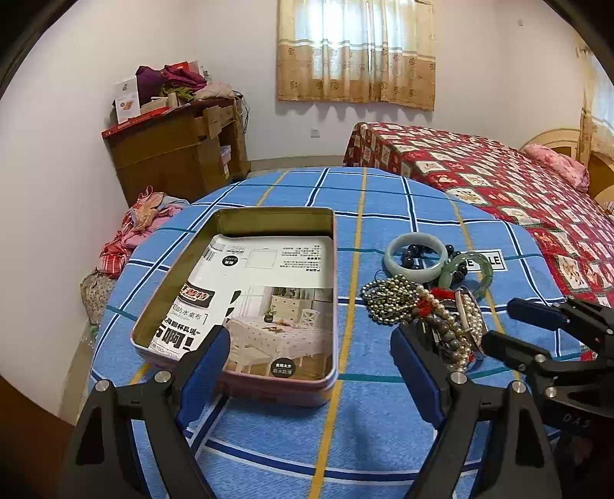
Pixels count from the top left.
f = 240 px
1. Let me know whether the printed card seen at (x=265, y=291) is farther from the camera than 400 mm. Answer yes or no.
no
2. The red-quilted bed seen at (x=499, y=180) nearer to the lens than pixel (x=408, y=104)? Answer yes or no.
yes
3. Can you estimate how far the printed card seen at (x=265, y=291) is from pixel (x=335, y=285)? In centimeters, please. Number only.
8.5
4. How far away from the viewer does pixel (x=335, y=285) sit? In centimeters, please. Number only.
17.4
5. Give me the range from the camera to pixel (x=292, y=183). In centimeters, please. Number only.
41.0
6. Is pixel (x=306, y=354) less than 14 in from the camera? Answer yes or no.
yes
